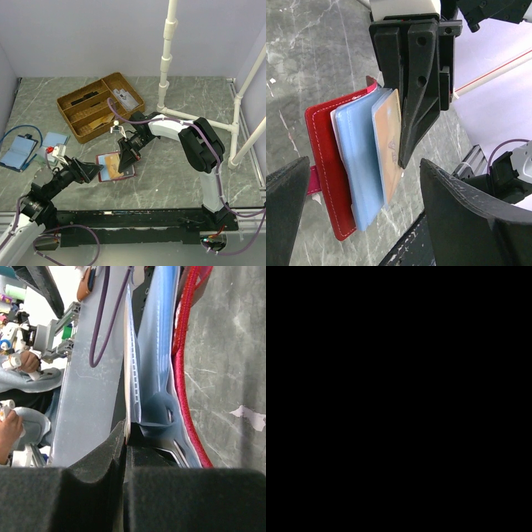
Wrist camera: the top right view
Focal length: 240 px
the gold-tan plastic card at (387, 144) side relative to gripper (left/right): right
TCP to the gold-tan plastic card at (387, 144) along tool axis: 1.3 in
